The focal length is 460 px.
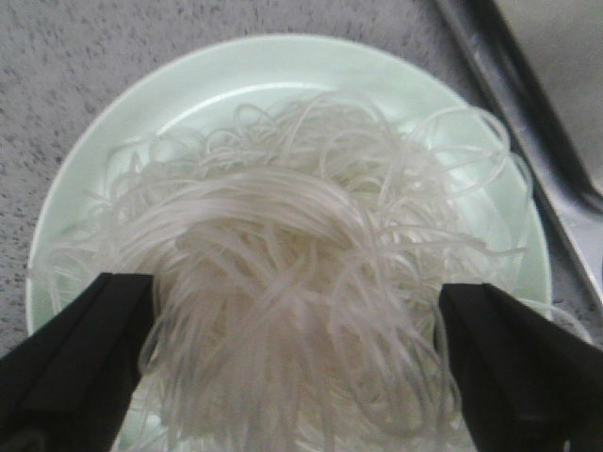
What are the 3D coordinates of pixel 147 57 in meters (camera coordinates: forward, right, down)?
(0.195, -0.065, -0.062)

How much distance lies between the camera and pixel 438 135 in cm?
18.4

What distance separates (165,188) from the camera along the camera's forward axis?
0.543 feet

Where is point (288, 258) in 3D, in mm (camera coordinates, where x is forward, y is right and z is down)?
(110, -3, 13)

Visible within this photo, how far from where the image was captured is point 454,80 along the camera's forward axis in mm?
199

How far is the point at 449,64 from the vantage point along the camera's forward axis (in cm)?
20.0

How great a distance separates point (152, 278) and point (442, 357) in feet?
0.22

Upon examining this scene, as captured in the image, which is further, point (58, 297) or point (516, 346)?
point (58, 297)

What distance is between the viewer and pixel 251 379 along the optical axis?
0.306 ft

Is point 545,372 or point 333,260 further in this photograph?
point 333,260

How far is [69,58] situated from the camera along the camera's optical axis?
0.19 m

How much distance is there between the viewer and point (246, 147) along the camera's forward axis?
0.592 ft

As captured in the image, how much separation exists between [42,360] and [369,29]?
17.6 centimetres

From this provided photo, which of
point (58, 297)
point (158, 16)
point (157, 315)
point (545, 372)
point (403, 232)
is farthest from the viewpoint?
point (158, 16)

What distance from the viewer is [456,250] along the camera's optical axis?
0.507 ft

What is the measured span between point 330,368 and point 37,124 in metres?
0.16

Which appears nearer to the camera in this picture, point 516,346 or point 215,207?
point 516,346

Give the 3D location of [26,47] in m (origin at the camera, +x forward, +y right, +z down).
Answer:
(0.194, -0.114, -0.066)

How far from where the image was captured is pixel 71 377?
0.07m

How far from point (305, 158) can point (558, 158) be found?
0.09m

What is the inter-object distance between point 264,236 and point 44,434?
5.9cm

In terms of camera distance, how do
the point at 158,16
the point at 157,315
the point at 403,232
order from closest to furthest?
the point at 157,315 → the point at 403,232 → the point at 158,16

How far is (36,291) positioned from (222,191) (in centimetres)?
8.4
